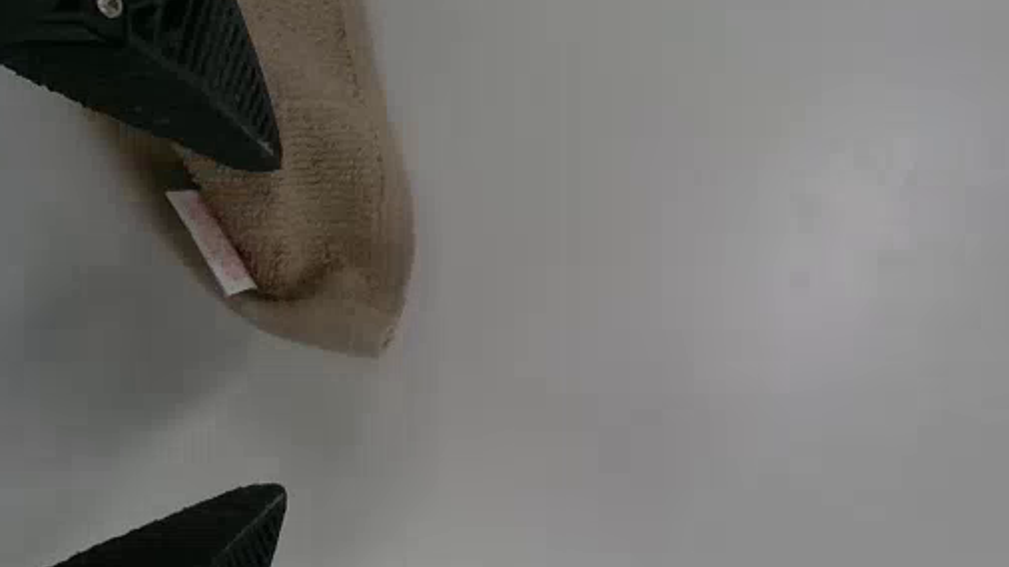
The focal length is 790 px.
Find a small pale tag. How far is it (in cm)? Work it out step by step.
Position in the image: (210, 240)
Endpoints: (181, 190), (241, 292)
Span in the image = sqrt((241 - 181)**2 + (292 - 190)**2) = 118 px
Physical span ~ 3.0 cm
Depth = focal length * physical span / span in the image = 790 * 3.0 / 118 = 20.1 cm
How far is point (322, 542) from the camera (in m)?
0.22
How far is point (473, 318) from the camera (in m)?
0.24
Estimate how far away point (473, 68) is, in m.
0.24
